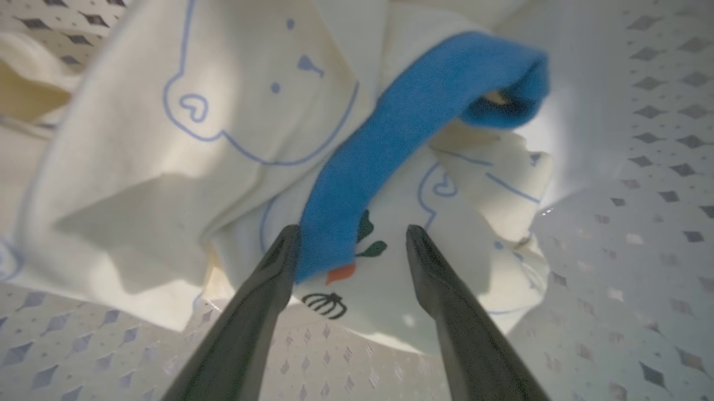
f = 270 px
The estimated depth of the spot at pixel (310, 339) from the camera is 156 millimetres.
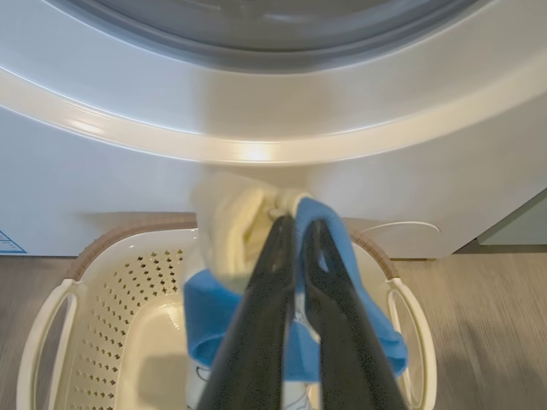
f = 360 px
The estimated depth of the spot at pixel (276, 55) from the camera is 212 millimetres.
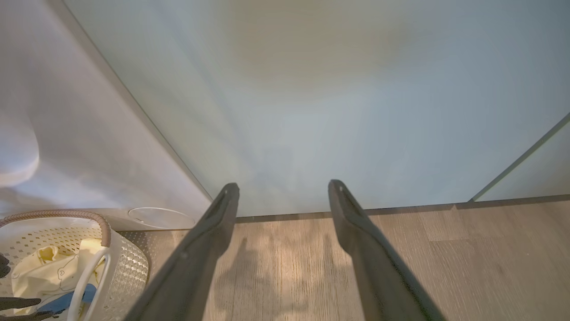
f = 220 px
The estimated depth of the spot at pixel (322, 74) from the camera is 163 millimetres.
